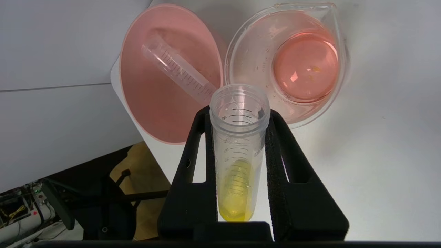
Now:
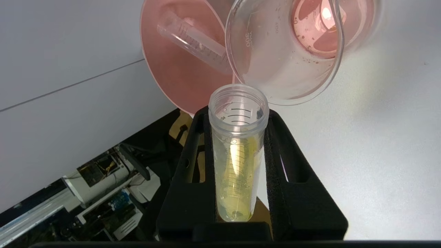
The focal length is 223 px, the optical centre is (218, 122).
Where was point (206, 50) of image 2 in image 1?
[188, 78]
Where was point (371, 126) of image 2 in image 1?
[337, 171]
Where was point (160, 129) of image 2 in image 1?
[100, 169]
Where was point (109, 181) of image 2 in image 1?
[9, 232]
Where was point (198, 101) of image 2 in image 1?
[170, 130]
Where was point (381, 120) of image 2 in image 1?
[346, 166]
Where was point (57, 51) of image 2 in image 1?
[10, 45]
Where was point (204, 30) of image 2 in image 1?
[187, 61]
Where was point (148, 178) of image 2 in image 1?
[71, 227]
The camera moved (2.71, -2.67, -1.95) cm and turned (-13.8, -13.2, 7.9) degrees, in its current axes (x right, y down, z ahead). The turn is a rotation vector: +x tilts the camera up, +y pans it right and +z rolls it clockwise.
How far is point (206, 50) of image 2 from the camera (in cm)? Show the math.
In image 1: (188, 78)
Lens distortion: small
Without the rotation = (188, 78) rotated by (13.8, 13.2, -7.9) degrees = (229, 20)
Parallax in y = 20 - 50 = -30 px
Pixels from centre = 20 - 122 = -102 px
Depth = (focal length · move down - pixels from centre · move ahead) / parallax = (223 · (-2.67) - (-102) · (-1.95)) / (-30) = (-595.41 - 198.9) / (-30) = -794.31 / (-30) = 26.5 cm
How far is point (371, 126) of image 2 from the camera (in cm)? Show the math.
In image 1: (337, 171)
Lens distortion: small
Without the rotation = (337, 171) rotated by (13.8, 13.2, -7.9) degrees = (414, 97)
Parallax in x = 414 - 371 = 43 px
Pixels from centre = 414 - 218 = 196 px
Depth = (focal length · move right - pixels from centre · move ahead) / parallax = (223 · 2.71 - 196 · (-1.95)) / 43 = (604.33 - (-382.2)) / 43 = 986.53 / 43 = 22.9 cm
